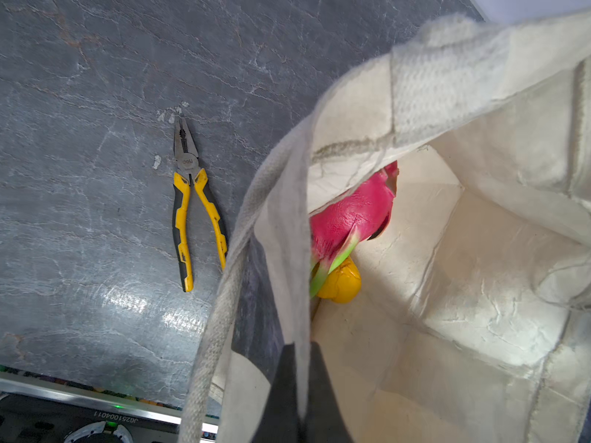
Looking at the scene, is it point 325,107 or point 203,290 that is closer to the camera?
point 325,107

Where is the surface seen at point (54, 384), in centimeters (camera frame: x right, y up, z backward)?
(-25.3, -16.0, -26.0)

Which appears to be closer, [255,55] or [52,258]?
[52,258]

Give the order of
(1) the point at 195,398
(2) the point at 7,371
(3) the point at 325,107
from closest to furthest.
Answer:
(3) the point at 325,107 < (1) the point at 195,398 < (2) the point at 7,371

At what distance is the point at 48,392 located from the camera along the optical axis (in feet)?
0.85

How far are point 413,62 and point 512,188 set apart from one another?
6.65 inches

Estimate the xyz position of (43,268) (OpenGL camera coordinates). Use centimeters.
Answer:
(-24.8, -4.3, -24.2)

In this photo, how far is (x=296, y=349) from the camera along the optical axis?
7.8 centimetres

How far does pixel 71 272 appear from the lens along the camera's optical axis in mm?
250

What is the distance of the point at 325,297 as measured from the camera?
11.75 inches

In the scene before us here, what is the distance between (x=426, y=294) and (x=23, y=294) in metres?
0.43

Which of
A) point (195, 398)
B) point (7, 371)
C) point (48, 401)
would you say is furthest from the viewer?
point (48, 401)

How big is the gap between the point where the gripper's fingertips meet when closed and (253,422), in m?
0.05

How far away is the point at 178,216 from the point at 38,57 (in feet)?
0.61

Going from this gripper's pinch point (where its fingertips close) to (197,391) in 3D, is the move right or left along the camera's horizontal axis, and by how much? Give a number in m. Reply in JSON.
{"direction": "left", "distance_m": 0.049}

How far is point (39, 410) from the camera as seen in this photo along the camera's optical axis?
0.26 metres

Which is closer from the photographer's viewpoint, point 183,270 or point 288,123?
point 183,270

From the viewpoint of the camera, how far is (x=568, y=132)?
113 millimetres

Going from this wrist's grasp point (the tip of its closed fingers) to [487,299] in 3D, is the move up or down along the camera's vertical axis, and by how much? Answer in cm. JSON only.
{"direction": "down", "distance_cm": 2.0}

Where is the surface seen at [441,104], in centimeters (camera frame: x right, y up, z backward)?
(4.6, 3.5, -7.8)

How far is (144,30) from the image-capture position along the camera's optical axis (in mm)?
257

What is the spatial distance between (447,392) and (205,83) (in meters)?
0.40

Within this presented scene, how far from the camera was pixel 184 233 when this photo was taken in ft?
0.90

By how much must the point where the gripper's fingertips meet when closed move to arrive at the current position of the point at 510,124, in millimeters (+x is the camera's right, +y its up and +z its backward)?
(116, 98, -37)

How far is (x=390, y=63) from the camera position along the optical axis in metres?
0.07

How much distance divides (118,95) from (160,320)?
0.760 ft

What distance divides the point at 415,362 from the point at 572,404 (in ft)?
0.40
